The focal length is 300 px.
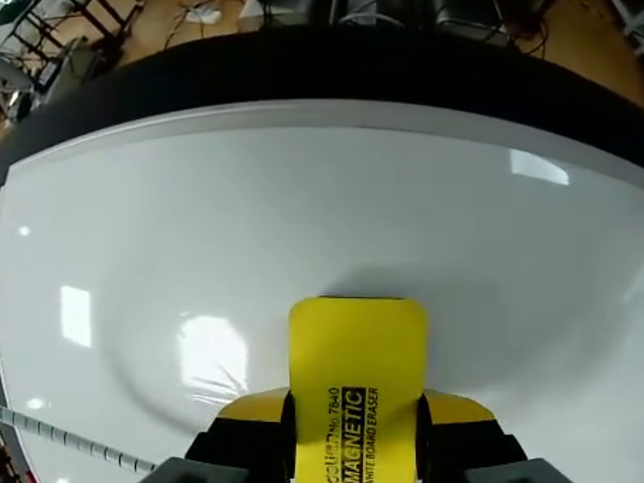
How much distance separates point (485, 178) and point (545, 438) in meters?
0.148

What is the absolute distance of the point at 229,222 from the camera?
0.139 meters

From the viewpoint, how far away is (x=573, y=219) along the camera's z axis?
11.6 centimetres

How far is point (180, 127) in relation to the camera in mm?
151

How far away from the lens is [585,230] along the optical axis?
11.4 centimetres

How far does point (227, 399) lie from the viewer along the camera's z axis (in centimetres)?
13.0

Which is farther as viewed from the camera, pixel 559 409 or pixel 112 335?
pixel 112 335

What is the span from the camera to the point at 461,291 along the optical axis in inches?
4.77

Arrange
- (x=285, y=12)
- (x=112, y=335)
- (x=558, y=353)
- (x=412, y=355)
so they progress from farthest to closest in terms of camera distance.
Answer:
(x=285, y=12), (x=112, y=335), (x=558, y=353), (x=412, y=355)

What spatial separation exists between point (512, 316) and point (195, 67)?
0.764 ft

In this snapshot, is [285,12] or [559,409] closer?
[559,409]

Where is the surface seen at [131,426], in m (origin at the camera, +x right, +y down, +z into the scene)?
(-0.128, 0.113, 0.136)

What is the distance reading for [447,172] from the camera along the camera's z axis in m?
0.128

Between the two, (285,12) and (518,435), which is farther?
(285,12)

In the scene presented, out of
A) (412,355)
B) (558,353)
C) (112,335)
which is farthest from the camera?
(112,335)

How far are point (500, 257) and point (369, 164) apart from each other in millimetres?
75

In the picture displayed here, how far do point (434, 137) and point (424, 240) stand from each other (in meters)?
0.051

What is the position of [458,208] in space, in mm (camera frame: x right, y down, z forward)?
(62, -16, 126)

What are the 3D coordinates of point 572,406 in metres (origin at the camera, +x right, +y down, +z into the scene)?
(0.138, 0.091, 0.103)

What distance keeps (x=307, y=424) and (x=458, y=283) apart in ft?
0.284

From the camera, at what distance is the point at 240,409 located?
8.0 cm

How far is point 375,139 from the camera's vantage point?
0.440 feet

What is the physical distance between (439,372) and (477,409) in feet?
0.154
